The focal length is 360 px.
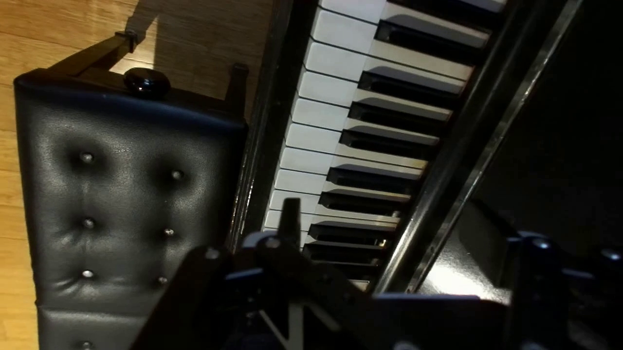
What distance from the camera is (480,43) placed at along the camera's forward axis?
289 mm

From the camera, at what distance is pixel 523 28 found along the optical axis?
0.268m

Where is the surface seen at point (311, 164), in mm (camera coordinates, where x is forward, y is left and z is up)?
(340, 3, 12)

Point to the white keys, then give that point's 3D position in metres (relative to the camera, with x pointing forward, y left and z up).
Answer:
[316, 116], at (0.313, -0.002, 0.052)

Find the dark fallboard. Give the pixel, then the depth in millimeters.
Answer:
(535, 161), 273 millimeters

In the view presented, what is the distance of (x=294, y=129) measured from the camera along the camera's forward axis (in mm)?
317

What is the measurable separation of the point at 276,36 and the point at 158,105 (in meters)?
0.351

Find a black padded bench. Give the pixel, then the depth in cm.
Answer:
(131,195), 64.4 cm

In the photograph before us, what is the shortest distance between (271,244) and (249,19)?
95.7cm

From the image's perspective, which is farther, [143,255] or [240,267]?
[143,255]

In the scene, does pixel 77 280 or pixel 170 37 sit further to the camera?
pixel 170 37

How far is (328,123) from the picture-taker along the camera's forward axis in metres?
0.318

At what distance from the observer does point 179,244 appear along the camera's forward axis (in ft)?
2.364

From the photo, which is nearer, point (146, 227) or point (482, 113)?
point (482, 113)

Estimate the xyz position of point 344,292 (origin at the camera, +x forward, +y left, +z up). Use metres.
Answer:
(0.089, -0.007, -0.029)

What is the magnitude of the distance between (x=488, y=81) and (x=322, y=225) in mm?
208

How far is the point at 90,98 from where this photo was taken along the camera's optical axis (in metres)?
0.554

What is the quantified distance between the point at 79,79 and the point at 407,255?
0.569 meters

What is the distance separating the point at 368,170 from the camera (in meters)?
0.355

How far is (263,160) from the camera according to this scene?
0.352 metres
